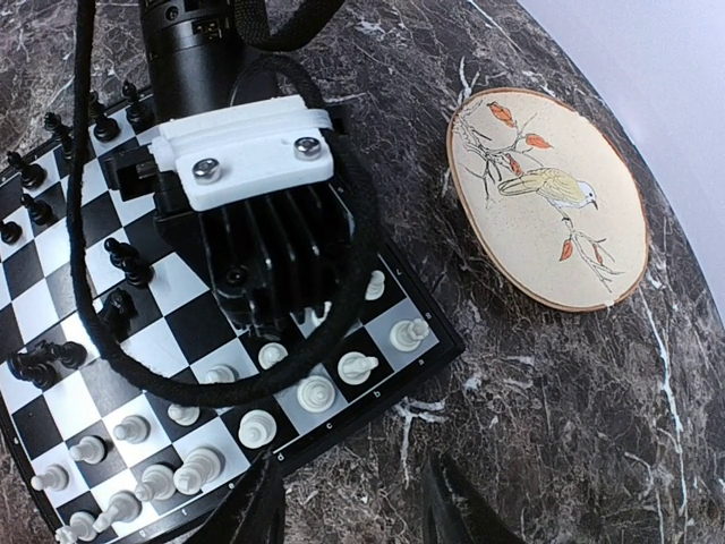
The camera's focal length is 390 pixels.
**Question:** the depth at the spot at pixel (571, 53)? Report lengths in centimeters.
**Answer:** About 38.8 cm

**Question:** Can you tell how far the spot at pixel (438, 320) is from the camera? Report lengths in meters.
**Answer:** About 0.226 m

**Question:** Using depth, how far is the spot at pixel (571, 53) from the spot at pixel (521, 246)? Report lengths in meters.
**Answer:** About 0.333 m

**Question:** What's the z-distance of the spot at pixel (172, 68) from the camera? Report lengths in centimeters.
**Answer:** About 13.0 cm

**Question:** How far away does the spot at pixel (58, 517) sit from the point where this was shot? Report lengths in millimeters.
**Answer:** About 151 mm

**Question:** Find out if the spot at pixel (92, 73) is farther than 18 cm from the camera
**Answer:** Yes

